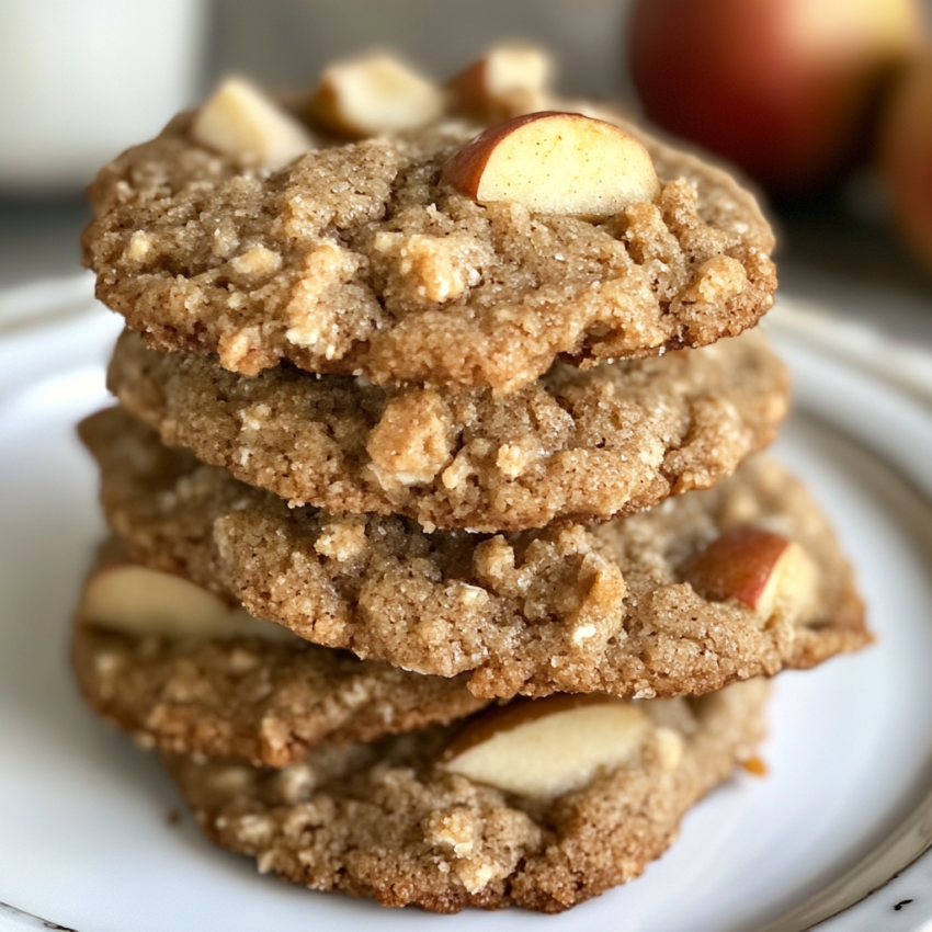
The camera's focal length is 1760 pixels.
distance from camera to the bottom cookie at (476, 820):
18.9 cm.
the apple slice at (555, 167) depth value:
18.1 cm.
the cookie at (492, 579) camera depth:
18.2 cm.
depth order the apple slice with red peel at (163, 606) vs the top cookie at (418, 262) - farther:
The apple slice with red peel.
